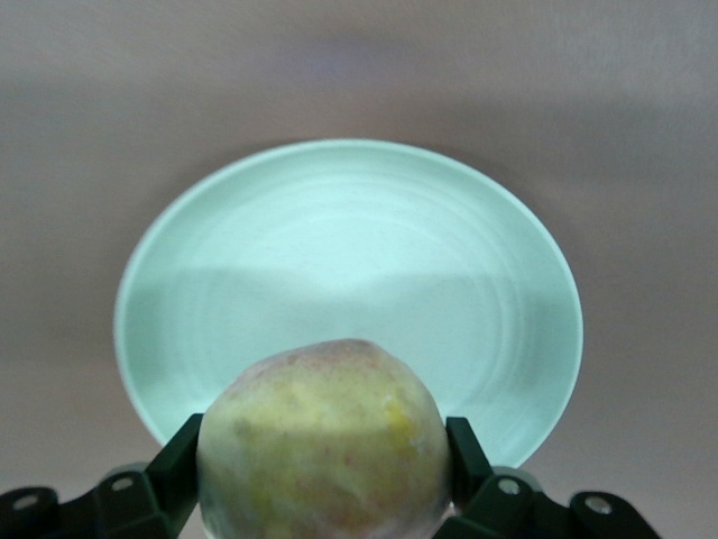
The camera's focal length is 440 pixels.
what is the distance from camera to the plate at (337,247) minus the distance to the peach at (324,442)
The front-to-back separation from the peach at (324,442) back to the plate at (337,247) is 94 millimeters.

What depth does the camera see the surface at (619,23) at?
The surface at (619,23) appears at a camera distance of 176 millimeters.

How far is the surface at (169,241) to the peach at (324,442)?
The vector from the surface at (169,241) to the peach at (324,442) has a length of 126 millimeters.

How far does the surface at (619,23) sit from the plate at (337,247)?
distance from the plate at (337,247) to the surface at (619,23) is roughly 152 millimeters

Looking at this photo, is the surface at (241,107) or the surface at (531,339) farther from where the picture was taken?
Of the surface at (241,107) and the surface at (531,339), the one with the larger depth is the surface at (531,339).

